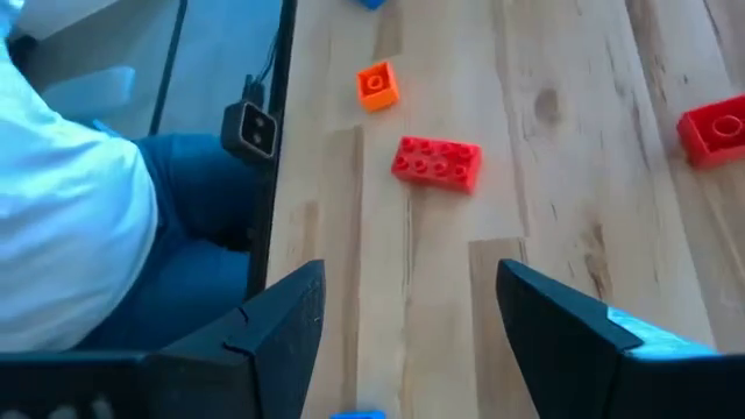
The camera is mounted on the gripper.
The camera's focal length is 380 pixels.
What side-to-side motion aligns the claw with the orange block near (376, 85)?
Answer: left by 1.3 centimeters
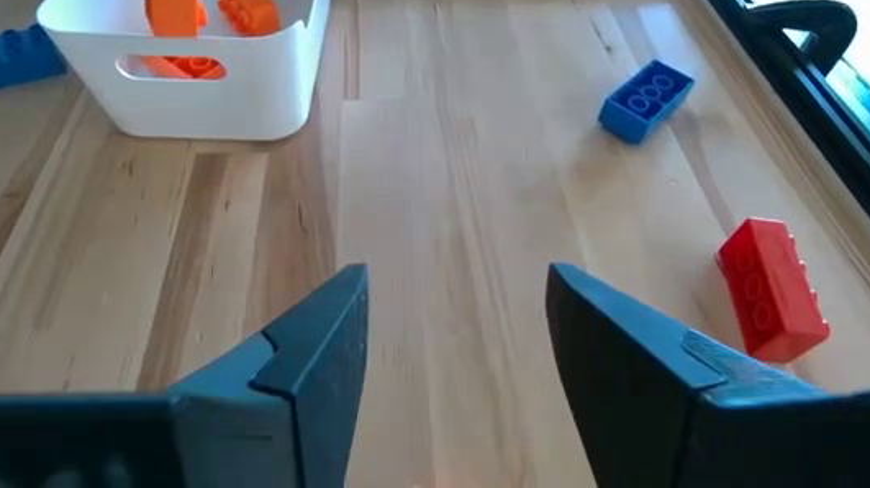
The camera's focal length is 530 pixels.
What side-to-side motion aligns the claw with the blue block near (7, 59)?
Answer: left by 28.0 centimeters
